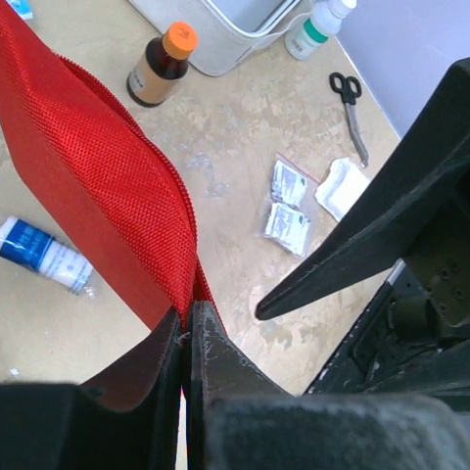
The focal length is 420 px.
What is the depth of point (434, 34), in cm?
60.9
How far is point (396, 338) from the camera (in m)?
0.55
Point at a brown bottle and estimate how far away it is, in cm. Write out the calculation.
Location: (162, 68)
Opposite edges: (144, 52), (182, 75)
Size in pixels = √((182 − 144)² + (75 − 52)²) = 44 px
True size ≈ 4.1 cm
Distance from the camera = focal length × true size ÷ size in pixels = 420 × 4.1 ÷ 44 = 39.1 cm
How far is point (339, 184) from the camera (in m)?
0.57
